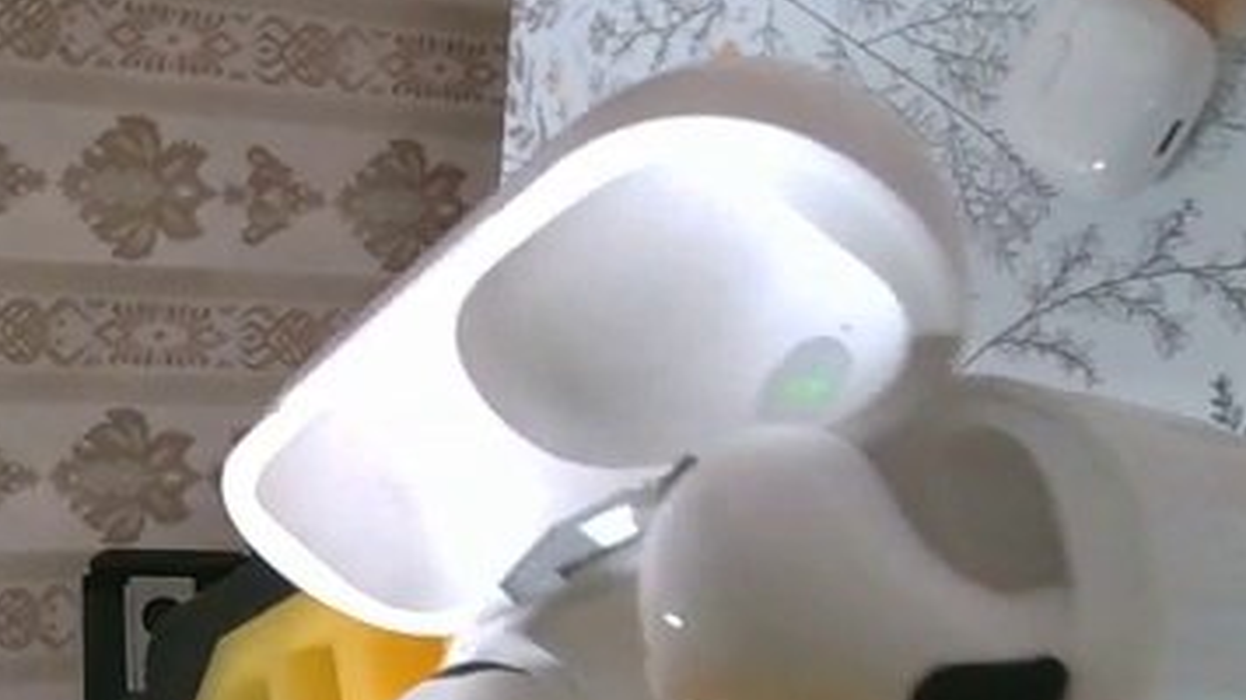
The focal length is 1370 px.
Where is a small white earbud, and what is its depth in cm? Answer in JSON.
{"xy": [1107, 85], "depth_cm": 29.8}
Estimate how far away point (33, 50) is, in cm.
63.1
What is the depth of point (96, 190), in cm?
65.1
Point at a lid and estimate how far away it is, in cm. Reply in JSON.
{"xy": [642, 306], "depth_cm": 9.4}
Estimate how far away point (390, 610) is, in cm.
11.0
